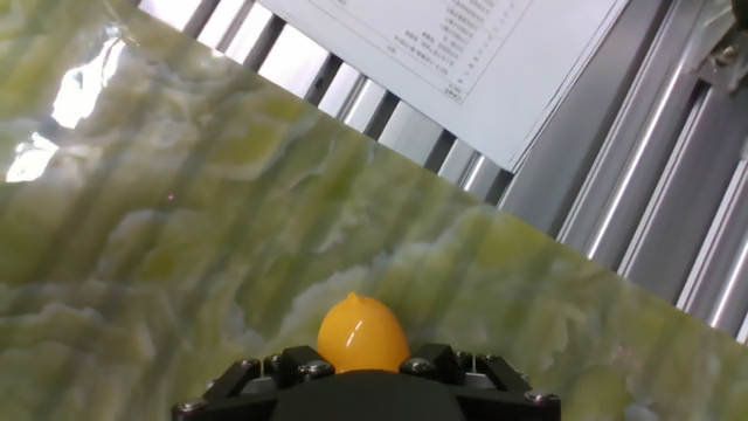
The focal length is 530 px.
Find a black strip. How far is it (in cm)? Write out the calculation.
Position in the image: (388, 104)
Edges: (370, 136), (394, 94)
Span in pixels = sqrt((394 - 370)^2 + (136 - 94)^2) = 48 px
Physical span: about 2.8 cm
Depth = focal length * physical span / span in pixels = 530 * 2.8 / 48 = 30.9 cm
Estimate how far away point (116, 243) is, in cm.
28.8
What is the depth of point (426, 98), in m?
0.307
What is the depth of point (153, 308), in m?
0.285
